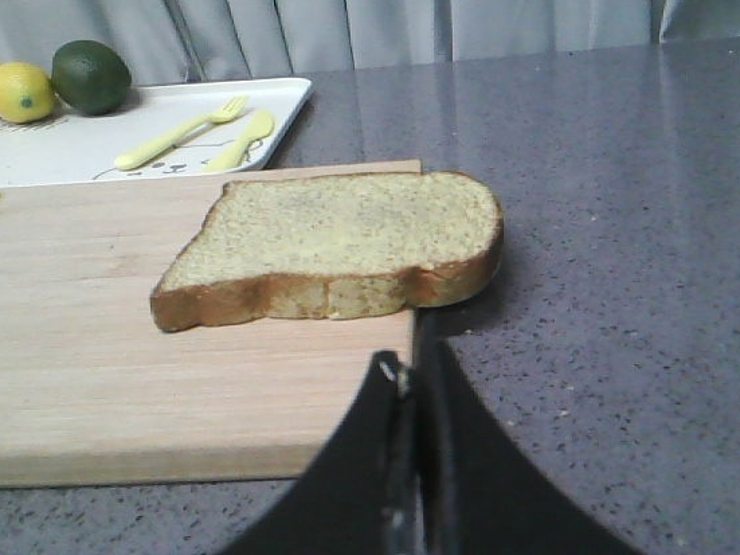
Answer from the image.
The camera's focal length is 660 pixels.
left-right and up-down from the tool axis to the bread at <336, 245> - 3.2 centimeters to the left, 4.0 centimeters down
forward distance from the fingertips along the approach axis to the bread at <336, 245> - 16.3 centimeters
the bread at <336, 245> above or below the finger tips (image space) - above
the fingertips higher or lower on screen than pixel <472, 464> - higher
